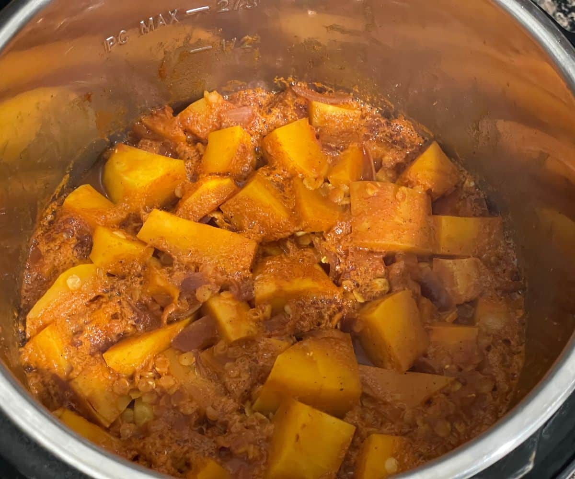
> For this image, determine the depth of the point at (331, 98). Answer in metres. Round it.
0.42 meters
> Give me the depth of the point at (479, 258). Answer in metres. Round it.
0.39 meters
> Q: distance between the butternut squash cube at (198, 243) and the point at (479, 258)? Answer in metres. Round it.
0.12 meters
> At what distance from the camera does the butternut squash cube at (198, 243) appear? Answer in metres. Round it.
0.37 meters
> Estimate the camera's range to the point at (245, 170). Answer in metres. Round it.
0.40 meters
> Estimate how far the point at (331, 98) lies from the point at (109, 109) in the physical scene. Answer in metres. Round it.
0.10 meters
